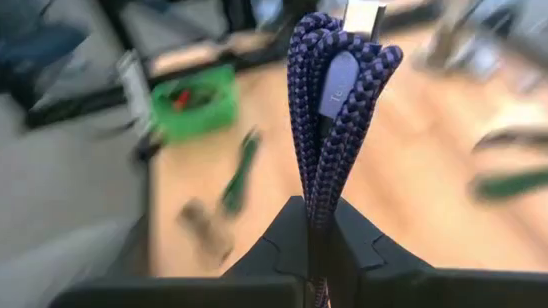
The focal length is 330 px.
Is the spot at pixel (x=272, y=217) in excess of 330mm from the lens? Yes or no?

Yes

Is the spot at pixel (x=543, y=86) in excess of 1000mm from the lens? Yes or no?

No

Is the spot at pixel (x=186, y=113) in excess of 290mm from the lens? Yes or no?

Yes

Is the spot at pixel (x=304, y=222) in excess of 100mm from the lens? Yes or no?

No

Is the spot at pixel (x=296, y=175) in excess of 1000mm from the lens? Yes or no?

No

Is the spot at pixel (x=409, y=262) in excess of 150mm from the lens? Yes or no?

No

